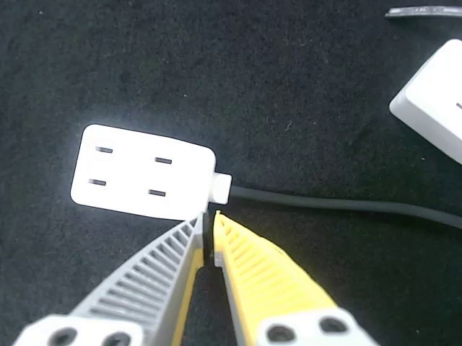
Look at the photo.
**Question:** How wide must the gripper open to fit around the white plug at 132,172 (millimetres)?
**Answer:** roughly 31 mm

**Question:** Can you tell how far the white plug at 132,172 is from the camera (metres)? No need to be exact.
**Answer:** roughly 0.13 m

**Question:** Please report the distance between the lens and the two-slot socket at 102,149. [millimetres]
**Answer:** roughly 127 mm

